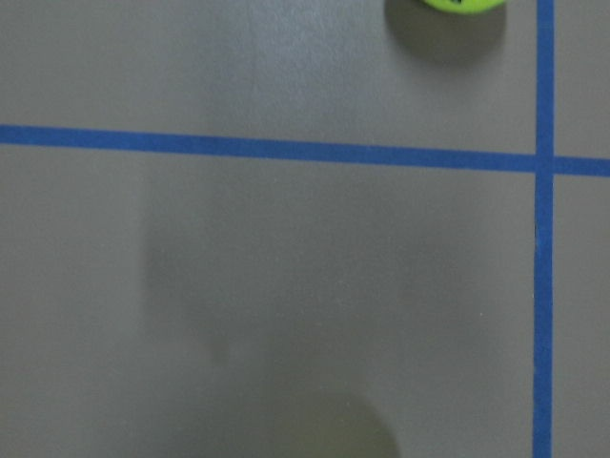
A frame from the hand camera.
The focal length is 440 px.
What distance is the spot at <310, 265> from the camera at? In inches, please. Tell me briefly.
I'd say 9.4 inches.

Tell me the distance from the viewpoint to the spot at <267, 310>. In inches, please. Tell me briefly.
I'd say 9.3 inches.

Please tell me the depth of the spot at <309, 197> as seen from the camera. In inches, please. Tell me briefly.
The spot at <309, 197> sits about 9.4 inches away.

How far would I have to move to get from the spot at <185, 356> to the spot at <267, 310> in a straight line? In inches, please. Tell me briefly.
Just about 1.9 inches.

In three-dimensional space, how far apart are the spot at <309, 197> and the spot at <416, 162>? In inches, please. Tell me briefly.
roughly 2.5 inches

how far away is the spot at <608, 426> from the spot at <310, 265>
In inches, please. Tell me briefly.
My estimate is 7.4 inches.

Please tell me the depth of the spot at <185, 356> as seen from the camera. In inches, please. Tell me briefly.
About 9.1 inches from the camera.

